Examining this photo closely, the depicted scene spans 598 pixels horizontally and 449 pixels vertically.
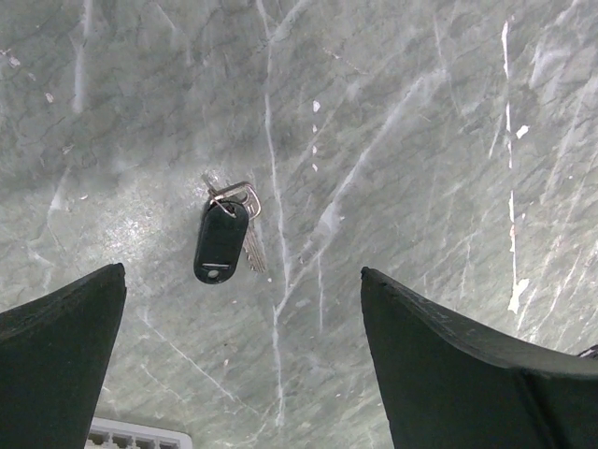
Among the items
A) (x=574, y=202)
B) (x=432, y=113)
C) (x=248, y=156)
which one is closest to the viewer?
(x=248, y=156)

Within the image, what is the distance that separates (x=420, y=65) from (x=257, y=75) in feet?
0.26

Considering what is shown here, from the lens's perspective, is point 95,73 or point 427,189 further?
point 427,189

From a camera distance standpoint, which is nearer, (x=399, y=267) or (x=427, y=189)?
(x=427, y=189)

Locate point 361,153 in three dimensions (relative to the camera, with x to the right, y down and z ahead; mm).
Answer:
(31, -36, 208)

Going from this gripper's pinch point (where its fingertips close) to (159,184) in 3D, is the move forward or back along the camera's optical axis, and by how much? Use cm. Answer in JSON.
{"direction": "forward", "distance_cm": 2.9}

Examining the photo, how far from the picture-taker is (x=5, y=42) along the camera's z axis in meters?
0.13

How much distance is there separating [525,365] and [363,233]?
0.17 m

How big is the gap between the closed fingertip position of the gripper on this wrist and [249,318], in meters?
0.09

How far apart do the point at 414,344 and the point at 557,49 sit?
0.656 feet

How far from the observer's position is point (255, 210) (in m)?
0.20

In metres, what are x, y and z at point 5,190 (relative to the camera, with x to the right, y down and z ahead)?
(-0.121, -0.014, 0.154)

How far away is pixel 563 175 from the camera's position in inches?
10.58

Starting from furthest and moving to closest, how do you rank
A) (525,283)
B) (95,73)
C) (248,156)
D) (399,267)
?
(525,283)
(399,267)
(248,156)
(95,73)

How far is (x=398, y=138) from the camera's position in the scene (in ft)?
0.69

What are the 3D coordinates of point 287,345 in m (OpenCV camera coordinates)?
(-0.008, 0.076, 0.253)

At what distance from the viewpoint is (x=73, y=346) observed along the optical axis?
0.332 ft

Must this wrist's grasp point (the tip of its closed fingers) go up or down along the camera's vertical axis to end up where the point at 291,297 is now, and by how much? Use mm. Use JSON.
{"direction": "down", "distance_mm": 24}

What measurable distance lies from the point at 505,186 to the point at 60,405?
0.25m

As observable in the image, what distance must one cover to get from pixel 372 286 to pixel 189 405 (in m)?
0.17

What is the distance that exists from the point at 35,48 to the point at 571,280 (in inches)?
14.71

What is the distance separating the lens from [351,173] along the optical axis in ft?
0.69

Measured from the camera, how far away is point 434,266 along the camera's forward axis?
26.6cm

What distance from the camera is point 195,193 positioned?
0.18m

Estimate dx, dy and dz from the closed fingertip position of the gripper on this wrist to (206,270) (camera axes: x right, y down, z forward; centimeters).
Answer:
(-2.6, 0.5, 5.5)

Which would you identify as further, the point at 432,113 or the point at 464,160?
the point at 464,160

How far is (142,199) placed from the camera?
0.18 metres
